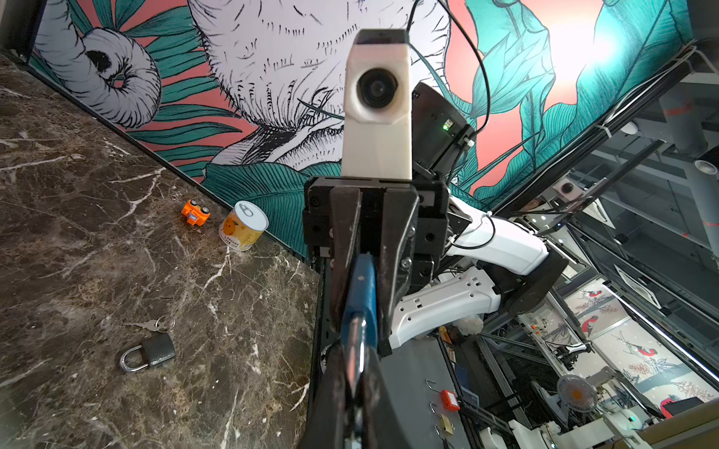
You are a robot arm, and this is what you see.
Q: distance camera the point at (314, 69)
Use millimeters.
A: 528
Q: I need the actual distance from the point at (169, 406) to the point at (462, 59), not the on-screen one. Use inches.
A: 28.2
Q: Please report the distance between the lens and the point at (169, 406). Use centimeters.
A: 28.7
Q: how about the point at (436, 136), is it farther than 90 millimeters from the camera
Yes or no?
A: yes
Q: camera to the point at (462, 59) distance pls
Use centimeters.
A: 52.8
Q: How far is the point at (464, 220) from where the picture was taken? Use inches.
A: 11.8
